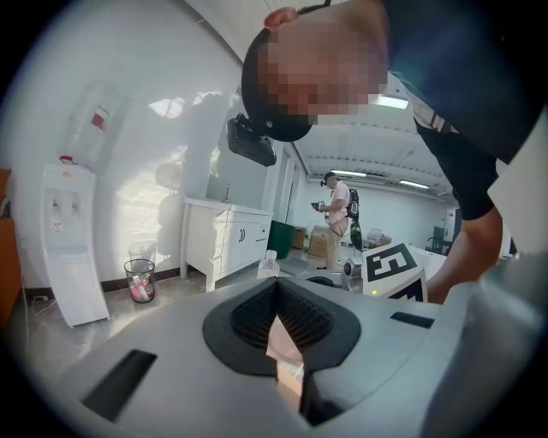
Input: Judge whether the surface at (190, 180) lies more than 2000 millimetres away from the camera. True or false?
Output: false
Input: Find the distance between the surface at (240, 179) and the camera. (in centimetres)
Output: 205.9 centimetres from the camera.
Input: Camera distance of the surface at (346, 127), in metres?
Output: Roughly 2.229 metres.
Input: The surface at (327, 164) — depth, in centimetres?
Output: 405.1 centimetres.
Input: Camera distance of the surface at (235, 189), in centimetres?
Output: Estimated at 199.5 centimetres.
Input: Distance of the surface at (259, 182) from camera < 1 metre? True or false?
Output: false
